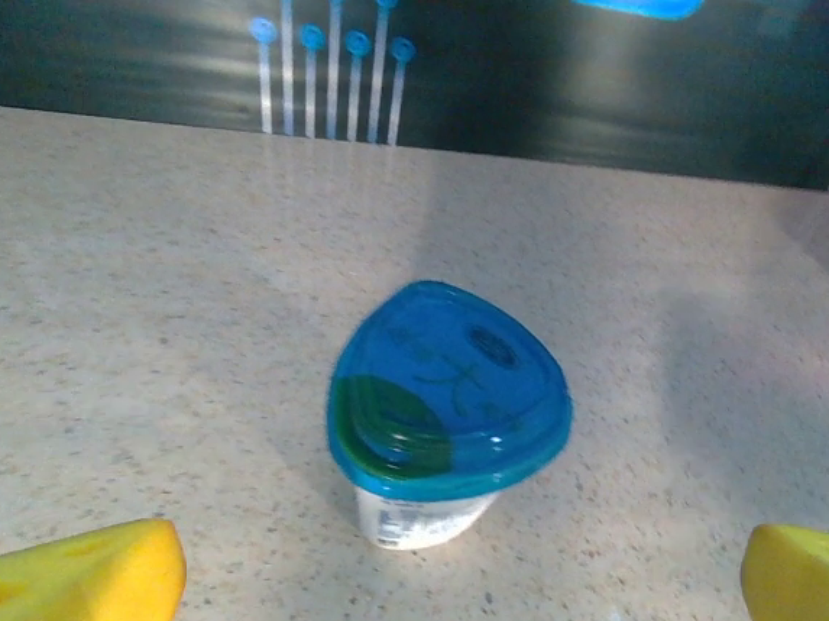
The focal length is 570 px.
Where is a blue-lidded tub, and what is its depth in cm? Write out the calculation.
Position in the image: (450, 393)
Endpoints: (362, 325), (498, 495)
Size in pixels = sqrt((498 - 362)^2 + (495 - 325)^2) = 218 px
Real size: about 8.5 cm
Depth = focal length * real size / size in pixels = 570 * 8.5 / 218 = 22.2 cm
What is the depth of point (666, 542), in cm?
30.8
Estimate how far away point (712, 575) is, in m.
0.299
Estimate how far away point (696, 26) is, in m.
0.481
